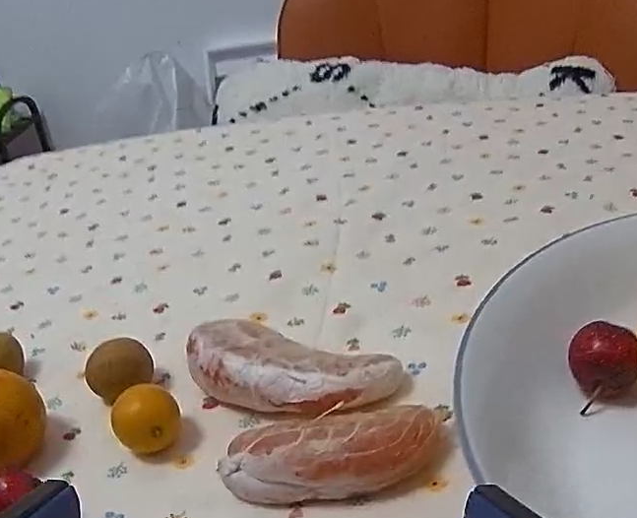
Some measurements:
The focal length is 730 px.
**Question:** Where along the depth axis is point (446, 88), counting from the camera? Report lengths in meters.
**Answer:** I'd estimate 0.766 m.

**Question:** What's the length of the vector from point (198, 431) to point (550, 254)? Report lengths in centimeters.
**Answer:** Looks like 14.7 cm.

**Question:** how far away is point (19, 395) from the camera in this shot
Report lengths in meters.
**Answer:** Close to 0.255 m.

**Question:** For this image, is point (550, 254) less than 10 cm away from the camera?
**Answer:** no

